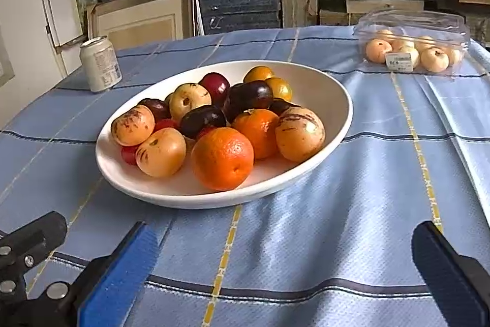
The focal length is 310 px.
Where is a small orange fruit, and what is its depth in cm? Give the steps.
Location: (221, 157)
Endpoints: (200, 182), (243, 135)
Size in pixels = sqrt((243 - 200)**2 + (182 - 135)**2) = 64 px
Real size ~ 4.8 cm
Distance = focal length * real size / size in pixels = 310 * 4.8 / 64 = 23.2 cm
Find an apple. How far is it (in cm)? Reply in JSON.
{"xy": [213, 82], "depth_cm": 34.4}
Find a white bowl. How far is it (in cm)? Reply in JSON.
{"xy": [320, 93], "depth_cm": 33.9}
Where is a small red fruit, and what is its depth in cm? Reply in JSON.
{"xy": [128, 153], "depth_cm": 26.5}
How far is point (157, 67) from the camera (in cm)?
54.3
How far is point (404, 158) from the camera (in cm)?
26.9
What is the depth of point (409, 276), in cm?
17.3
